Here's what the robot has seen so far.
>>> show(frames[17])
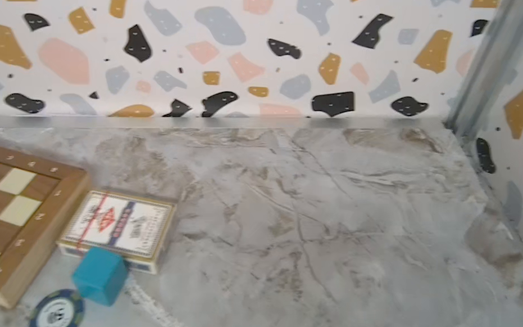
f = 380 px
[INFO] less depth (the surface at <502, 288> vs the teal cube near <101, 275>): teal cube near <101, 275>
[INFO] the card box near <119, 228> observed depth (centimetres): 33.1
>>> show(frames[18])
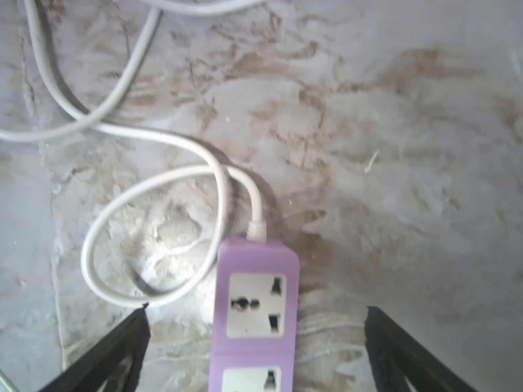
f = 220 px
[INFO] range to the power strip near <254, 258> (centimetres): 12.3
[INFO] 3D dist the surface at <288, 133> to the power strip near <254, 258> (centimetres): 9.0
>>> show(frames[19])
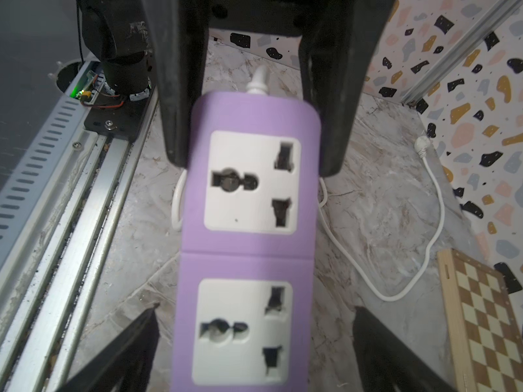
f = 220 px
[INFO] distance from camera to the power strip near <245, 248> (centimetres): 7.8
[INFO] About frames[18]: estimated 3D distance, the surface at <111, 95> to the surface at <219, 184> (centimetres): 11.1
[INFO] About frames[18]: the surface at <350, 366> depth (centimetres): 15.5
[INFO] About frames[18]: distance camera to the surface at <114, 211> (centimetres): 17.3
